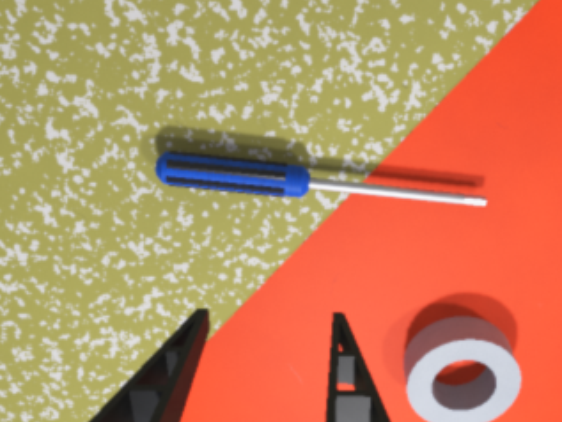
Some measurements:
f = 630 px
**Question:** What's the camera depth reading for pixel (96, 54)?
**Answer:** 26.2 cm

**Question:** Distance from pixel (96, 54) to the screwdriver near (277, 179)?
**Answer:** 8.5 cm

**Question:** How far back from the lens is pixel (245, 2)?
**Answer:** 24.9 cm

**Question:** What's the depth of pixel (249, 116) in this frame?
**Answer:** 26.7 cm

